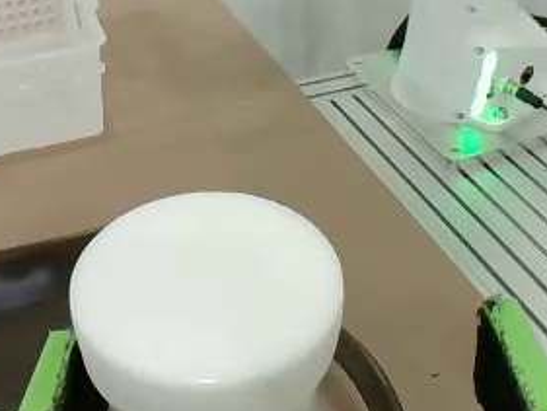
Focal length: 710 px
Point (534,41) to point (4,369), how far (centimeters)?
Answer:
70.1 centimeters
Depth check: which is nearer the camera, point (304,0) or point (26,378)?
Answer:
point (26,378)
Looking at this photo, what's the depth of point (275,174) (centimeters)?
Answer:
45.0 centimeters
